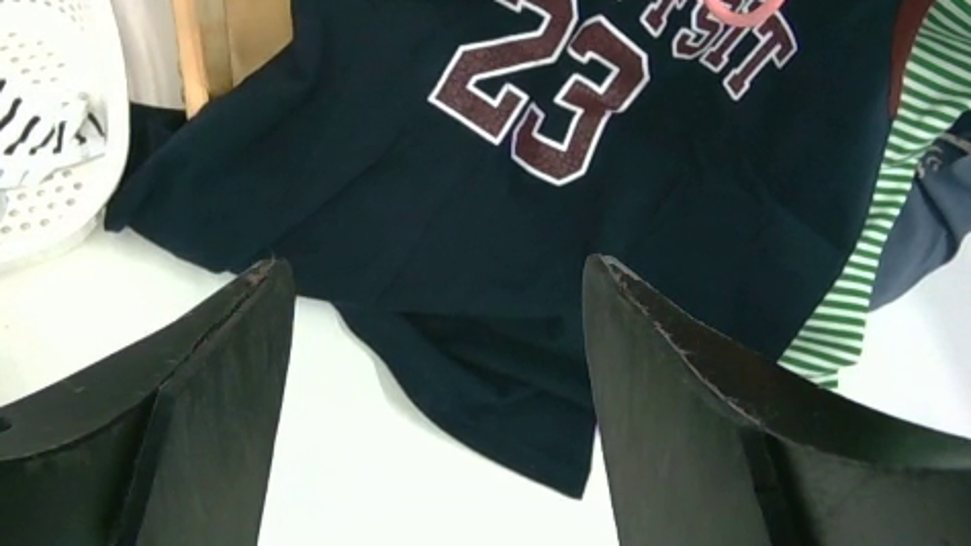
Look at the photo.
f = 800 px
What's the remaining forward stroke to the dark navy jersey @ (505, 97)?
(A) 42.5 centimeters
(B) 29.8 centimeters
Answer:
B
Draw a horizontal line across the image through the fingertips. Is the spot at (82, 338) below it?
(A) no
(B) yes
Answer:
B
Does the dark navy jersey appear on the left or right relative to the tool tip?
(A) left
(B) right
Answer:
B
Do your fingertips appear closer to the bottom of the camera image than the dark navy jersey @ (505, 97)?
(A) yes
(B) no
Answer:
A
